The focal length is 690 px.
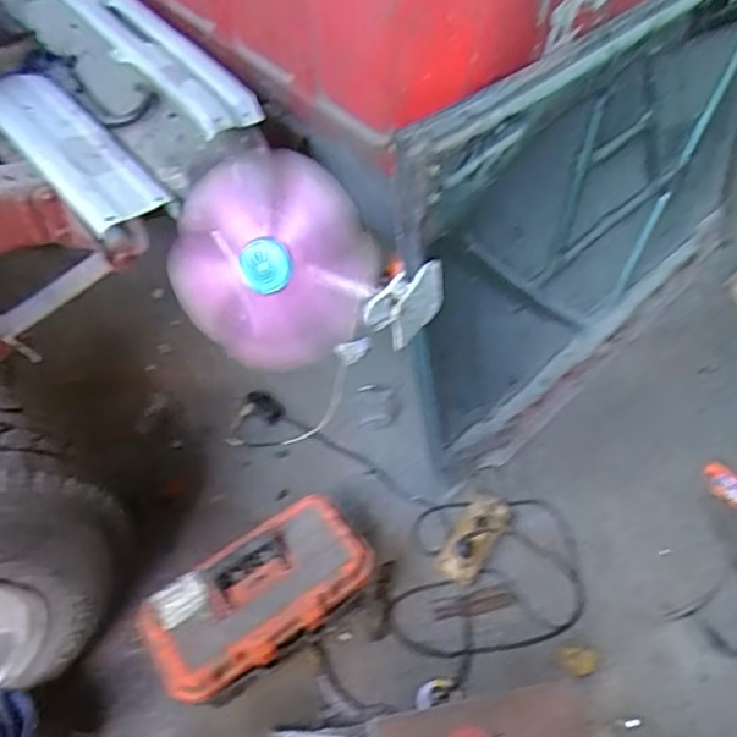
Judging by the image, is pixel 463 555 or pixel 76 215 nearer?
pixel 76 215

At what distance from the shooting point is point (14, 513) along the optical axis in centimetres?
96.2

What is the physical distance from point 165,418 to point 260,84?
0.805 m

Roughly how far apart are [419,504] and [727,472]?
729mm

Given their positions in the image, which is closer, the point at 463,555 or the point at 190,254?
the point at 190,254

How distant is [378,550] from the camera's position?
150.5 cm

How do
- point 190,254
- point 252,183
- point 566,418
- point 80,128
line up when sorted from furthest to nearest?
1. point 566,418
2. point 80,128
3. point 252,183
4. point 190,254

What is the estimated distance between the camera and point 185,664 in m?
1.172

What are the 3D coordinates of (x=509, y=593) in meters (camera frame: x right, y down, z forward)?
(0.295, 0.470, 1.442)

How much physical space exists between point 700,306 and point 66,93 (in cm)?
167.8

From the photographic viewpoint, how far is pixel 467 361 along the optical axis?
1445 mm

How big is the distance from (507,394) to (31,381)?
1181 millimetres

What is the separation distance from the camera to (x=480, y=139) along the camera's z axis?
104.2cm

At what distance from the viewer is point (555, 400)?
5.493 feet

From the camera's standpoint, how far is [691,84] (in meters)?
1.493

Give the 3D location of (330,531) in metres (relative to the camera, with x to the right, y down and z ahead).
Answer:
(-0.070, 0.305, 1.312)

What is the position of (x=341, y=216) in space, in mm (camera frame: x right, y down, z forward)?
(-39, -225, 1016)

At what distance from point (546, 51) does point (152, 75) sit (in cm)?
71.0

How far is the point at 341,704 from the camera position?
4.315 feet

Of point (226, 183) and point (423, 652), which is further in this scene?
point (423, 652)

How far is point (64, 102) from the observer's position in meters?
1.314

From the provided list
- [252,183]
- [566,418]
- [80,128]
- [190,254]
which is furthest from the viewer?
[566,418]

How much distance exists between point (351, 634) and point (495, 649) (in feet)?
0.945
